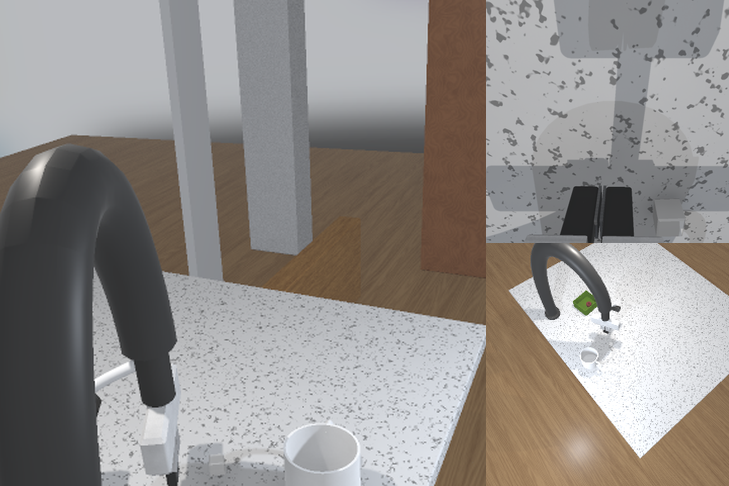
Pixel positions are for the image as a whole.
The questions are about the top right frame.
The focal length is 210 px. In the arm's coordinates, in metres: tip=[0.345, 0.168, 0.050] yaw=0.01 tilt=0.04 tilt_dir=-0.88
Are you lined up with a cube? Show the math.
Cube: pixel (668, 217)
Going straight down, the gripper lands at: (605, 156)
Gap right in the image ~ 0.045 m
Gap up in the image ~ -0.041 m
Image right, in the arm's axes = (cos(yaw), sin(yaw)) = (cos(0.01), sin(0.01)) = (1.000, 0.010)
Image up, in the arm's axes = (-sin(yaw), cos(yaw)) = (-0.010, 1.000)
Move = gap right * image right + gap up * image up = 0.045 * (1.000, 0.010) + (-0.041) * (-0.010, 1.000) = (0.045, -0.041) m
Goal = tip + move = (0.345, 0.168) + (0.045, -0.041) = (0.390, 0.127) m
Length of the move = sqrt(0.045**2 + (-0.041)**2) = 0.061 m
Lined up (within 0.02 m)? 0.061 >= 0.02, so no
